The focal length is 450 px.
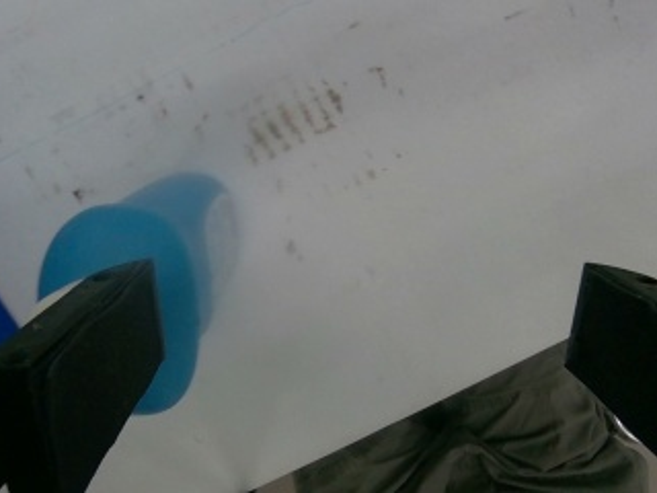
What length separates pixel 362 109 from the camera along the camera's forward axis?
29.8cm

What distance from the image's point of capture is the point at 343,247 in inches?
12.44

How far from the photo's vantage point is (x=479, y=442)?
1.621 ft

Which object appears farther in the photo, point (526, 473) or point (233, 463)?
point (526, 473)

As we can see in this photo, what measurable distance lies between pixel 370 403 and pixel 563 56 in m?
0.284

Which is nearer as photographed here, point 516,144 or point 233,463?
point 516,144

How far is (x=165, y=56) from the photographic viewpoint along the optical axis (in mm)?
278

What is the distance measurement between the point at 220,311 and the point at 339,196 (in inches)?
4.61

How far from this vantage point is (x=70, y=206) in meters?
0.290

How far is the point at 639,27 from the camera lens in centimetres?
30.6

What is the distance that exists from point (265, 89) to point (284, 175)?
0.057m

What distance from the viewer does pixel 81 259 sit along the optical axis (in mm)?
142

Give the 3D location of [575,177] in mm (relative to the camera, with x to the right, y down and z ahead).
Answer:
(178, -50, 324)

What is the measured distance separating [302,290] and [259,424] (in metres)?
0.111

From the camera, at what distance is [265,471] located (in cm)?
34.6

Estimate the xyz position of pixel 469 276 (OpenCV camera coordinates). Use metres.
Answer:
(0.103, 0.022, 0.331)

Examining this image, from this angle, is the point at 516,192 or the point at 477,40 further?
the point at 516,192

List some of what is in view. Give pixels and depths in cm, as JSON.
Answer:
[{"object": "blue bottle", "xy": [118, 239], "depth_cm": 14.5}]
